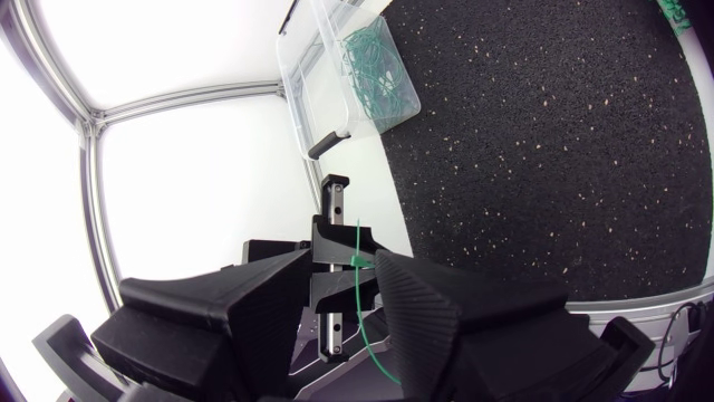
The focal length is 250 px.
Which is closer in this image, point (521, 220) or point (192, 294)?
point (192, 294)

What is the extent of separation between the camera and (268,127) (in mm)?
827

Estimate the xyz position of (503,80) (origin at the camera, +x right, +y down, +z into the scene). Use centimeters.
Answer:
(22.0, -15.0, 28.2)

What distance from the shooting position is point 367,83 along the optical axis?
1.189 ft

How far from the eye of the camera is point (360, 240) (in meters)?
0.198

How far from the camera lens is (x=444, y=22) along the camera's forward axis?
12.92 inches

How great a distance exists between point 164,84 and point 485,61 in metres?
0.816

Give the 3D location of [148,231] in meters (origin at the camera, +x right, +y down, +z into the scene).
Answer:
(-0.594, 0.130, 0.586)

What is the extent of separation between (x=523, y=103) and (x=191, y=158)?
83.7 cm

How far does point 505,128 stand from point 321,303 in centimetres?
32.3

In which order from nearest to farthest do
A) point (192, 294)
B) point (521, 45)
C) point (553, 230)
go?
point (192, 294) < point (521, 45) < point (553, 230)

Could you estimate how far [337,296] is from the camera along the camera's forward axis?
0.166 metres

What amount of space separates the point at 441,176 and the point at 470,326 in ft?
1.361

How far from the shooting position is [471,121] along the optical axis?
1.141 feet

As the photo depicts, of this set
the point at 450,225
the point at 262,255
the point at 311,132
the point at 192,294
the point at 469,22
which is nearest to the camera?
the point at 192,294

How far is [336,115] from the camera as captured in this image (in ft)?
1.660

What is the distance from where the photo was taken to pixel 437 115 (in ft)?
1.309

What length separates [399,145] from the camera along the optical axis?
496 millimetres

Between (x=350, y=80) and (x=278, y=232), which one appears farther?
(x=278, y=232)

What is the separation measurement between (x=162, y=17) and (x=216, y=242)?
63.9 centimetres

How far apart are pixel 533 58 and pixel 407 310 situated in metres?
0.348

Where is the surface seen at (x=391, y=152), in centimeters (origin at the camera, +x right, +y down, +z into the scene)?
(9.3, -7.5, 52.3)

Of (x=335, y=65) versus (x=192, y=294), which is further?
(x=335, y=65)
